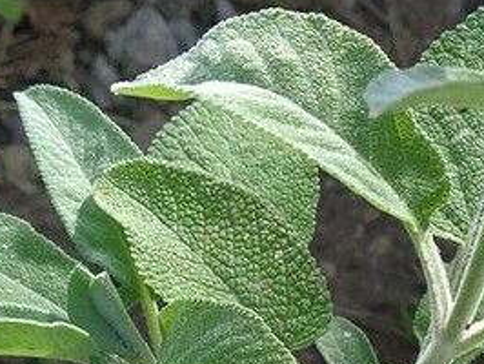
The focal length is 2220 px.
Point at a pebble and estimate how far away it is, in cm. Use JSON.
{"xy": [142, 40], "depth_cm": 63.6}
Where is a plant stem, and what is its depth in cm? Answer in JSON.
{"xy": [481, 242], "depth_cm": 34.6}
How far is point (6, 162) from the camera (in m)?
0.611
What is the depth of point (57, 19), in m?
0.637
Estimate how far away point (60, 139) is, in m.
0.393
